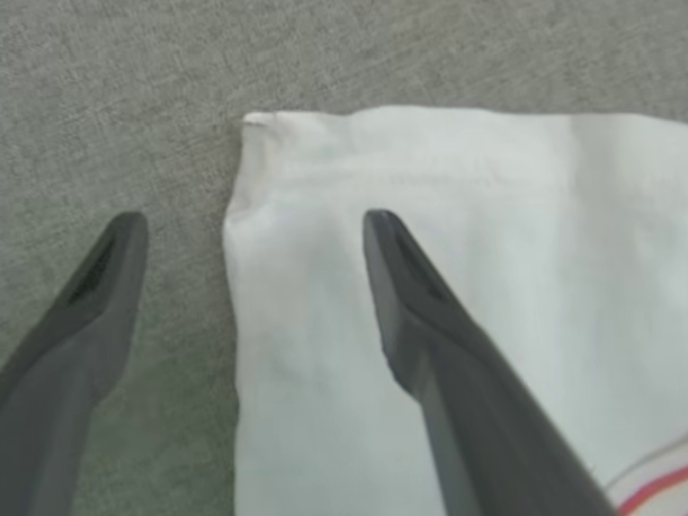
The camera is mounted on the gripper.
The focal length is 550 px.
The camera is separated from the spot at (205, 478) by 120 mm.
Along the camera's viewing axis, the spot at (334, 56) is 123 mm out.
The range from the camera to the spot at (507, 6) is 133 mm.
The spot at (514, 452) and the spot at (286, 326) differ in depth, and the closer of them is the spot at (514, 452).
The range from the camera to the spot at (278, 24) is 120 mm.
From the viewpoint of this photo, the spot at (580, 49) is 137 mm away.
